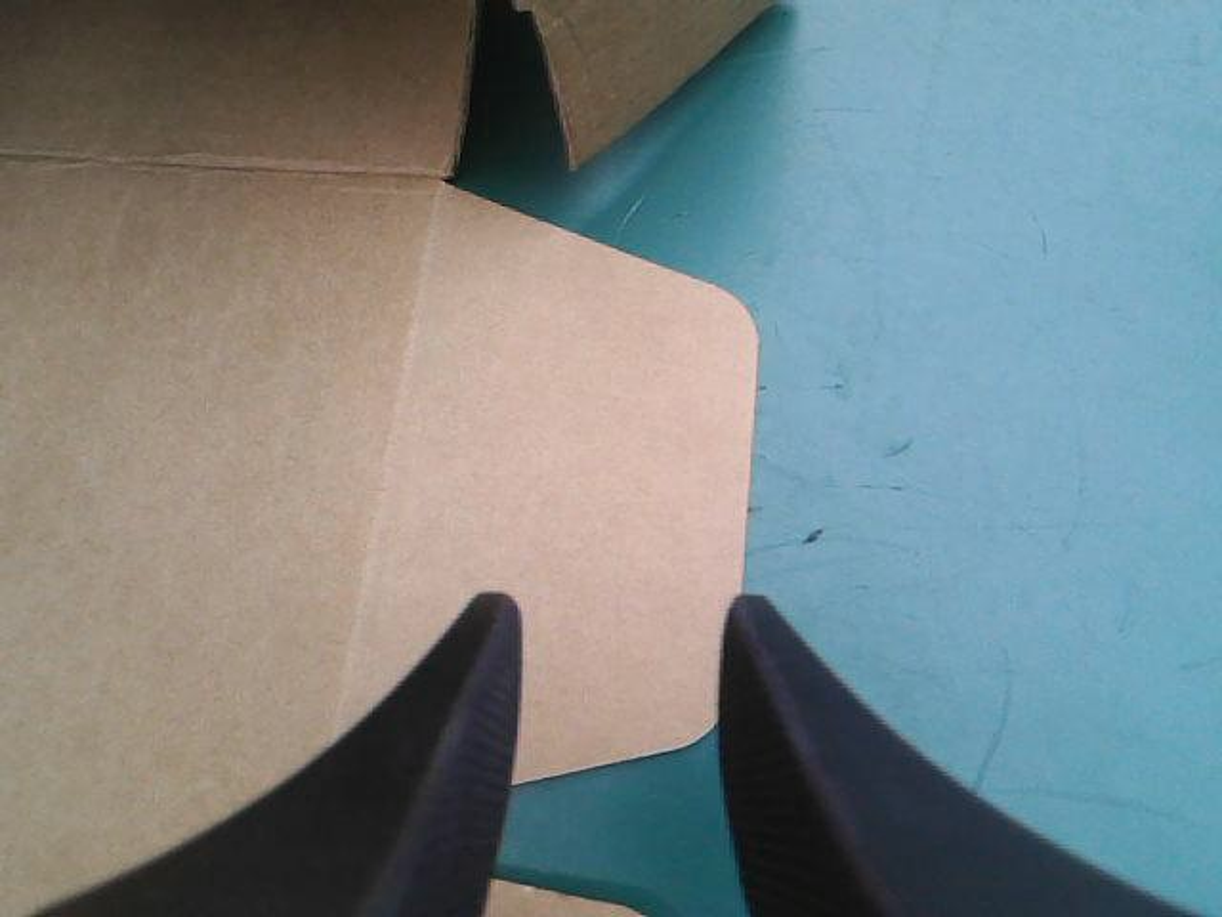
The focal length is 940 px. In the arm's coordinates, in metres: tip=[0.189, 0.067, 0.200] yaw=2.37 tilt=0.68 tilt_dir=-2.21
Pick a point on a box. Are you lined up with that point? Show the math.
Box: pixel (189, 381)
Going straight down, the gripper lands at: (660, 692)
Error right in the picture ≈ -0.134 m
Error up in the picture ≈ 0.085 m
Picture right, in the arm's axes = (cos(yaw), sin(yaw)) = (cos(2.37), sin(2.37)) = (-0.717, 0.697)
Picture up, in the arm's axes = (-sin(yaw), cos(yaw)) = (-0.697, -0.717)
Move = error right · picture right + error up · picture up = -0.134 · (-0.717, 0.697) + 0.085 · (-0.697, -0.717) = (0.037, -0.154) m
New position = tip + move = (0.189, 0.067) + (0.037, -0.154) = (0.226, -0.087) m
Distance to move = √(0.037² + (-0.154)²) = 0.158 m
Lined up (within 0.02 m)? 0.158 ≥ 0.02, so no
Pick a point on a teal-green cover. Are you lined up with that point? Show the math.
Teal-green cover: pixel (953, 287)
Going straight down, the gripper lands at: (660, 692)
Error right in the picture ≈ 0.081 m
Error up in the picture ≈ 0.108 m
Picture right, in the arm's axes = (cos(yaw), sin(yaw)) = (cos(2.37), sin(2.37)) = (-0.717, 0.697)
Picture up, in the arm's axes = (-sin(yaw), cos(yaw)) = (-0.697, -0.717)
Move = error right · picture right + error up · picture up = 0.081 · (-0.717, 0.697) + 0.108 · (-0.697, -0.717) = (-0.133, -0.021) m
New position = tip + move = (0.189, 0.067) + (-0.133, -0.021) = (0.056, 0.046) m
Distance to move = √((-0.133)² + (-0.021)²) = 0.135 m
Lined up (within 0.02 m)? 0.135 ≥ 0.02, so no
